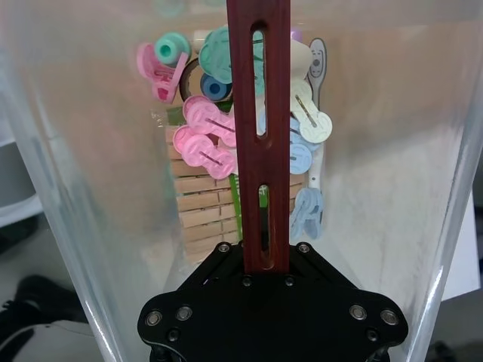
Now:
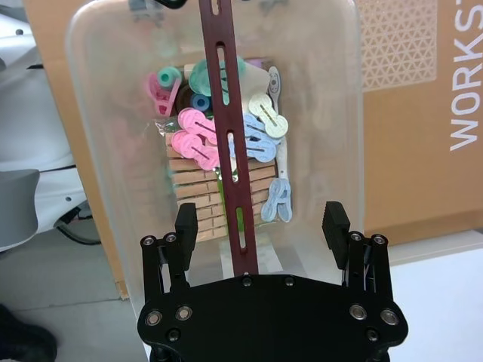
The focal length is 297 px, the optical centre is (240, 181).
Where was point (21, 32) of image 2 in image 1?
out of view
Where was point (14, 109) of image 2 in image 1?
out of view
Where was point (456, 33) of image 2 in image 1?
out of view
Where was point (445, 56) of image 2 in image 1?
out of view
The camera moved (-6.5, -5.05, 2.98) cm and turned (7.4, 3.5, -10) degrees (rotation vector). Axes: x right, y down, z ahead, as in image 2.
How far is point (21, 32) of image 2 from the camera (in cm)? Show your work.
Same point in image 1: out of view, so can't triangulate
Depth by eye ≈ 52.0 cm
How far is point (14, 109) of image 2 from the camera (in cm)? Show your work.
Same point in image 1: out of view, so can't triangulate
Depth by eye ≈ 44.7 cm
